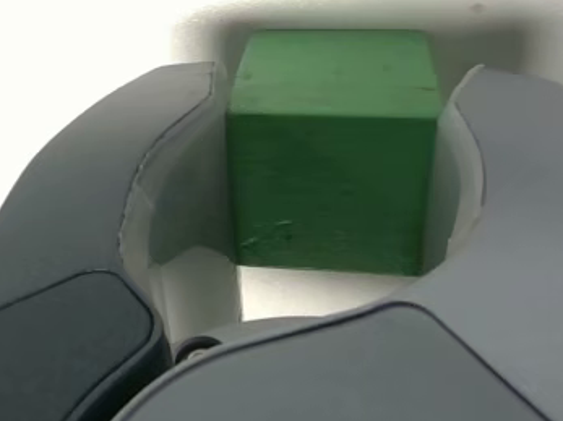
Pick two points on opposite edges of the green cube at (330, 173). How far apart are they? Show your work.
Physical span ~ 5.0 cm
Endpoints: (325, 269), (340, 30)
Span in the image = sqrt((340 - 325)**2 + (269 - 30)**2) = 239 px
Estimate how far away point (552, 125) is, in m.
0.09
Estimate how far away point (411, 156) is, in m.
0.11
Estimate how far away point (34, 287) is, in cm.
7.4
